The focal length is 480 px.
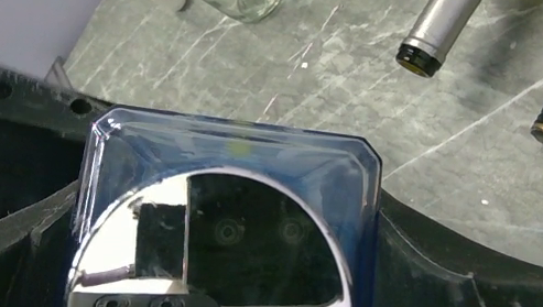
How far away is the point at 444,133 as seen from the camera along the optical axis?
34.1 centimetres

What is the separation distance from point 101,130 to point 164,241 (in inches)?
1.04

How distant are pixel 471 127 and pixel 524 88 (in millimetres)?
40

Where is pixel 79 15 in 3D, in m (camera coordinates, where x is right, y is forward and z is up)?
(-0.342, 0.815, 0.245)

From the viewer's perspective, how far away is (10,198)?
0.656 feet

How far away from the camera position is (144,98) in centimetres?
61.5

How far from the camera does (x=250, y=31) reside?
0.512 m

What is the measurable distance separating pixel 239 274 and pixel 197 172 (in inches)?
0.85

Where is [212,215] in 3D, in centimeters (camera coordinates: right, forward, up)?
(-1.2, 9.6, -1.2)

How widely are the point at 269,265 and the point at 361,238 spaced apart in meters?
0.020

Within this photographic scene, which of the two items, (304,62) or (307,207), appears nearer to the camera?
(307,207)

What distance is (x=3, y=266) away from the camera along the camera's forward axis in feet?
0.241

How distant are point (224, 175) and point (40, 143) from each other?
138 mm

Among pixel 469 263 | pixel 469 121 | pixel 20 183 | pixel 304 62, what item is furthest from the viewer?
pixel 304 62

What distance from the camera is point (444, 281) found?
66 millimetres

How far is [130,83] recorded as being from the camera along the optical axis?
0.655 metres

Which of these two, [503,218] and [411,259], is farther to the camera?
[503,218]

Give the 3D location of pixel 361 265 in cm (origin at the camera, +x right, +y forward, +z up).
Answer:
(1.8, 10.0, -2.2)

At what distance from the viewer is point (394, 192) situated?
35.5cm

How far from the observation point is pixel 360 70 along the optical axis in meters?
0.402

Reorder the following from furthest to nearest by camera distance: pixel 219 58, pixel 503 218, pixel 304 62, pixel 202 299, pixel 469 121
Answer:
pixel 219 58, pixel 304 62, pixel 469 121, pixel 503 218, pixel 202 299

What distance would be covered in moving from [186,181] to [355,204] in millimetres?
35

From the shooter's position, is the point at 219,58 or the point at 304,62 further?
the point at 219,58
